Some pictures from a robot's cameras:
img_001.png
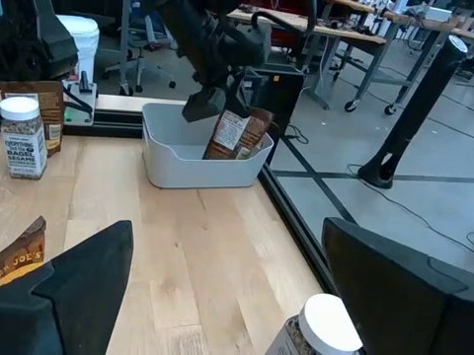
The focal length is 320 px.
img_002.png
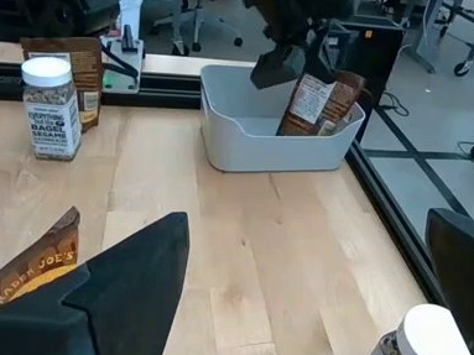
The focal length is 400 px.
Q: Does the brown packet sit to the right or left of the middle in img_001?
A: Left
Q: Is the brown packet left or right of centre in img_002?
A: Left
